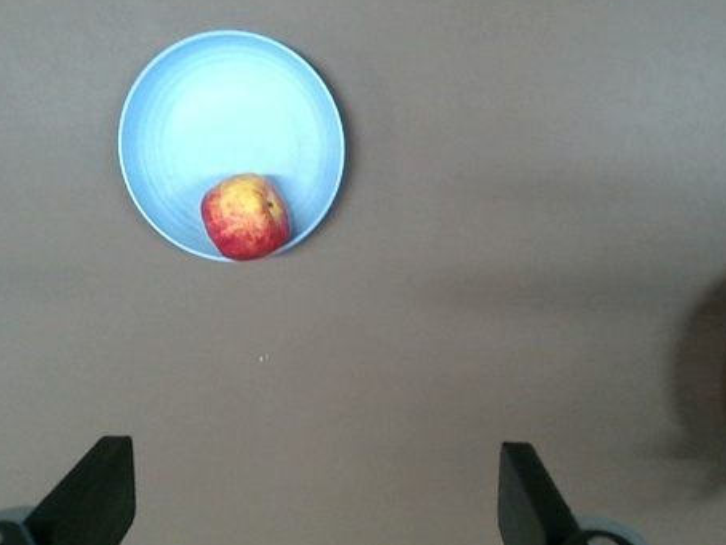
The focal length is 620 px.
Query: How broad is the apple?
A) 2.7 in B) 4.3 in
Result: A
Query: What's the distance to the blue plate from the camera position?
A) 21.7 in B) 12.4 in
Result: A
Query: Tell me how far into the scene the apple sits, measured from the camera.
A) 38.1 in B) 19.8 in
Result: B
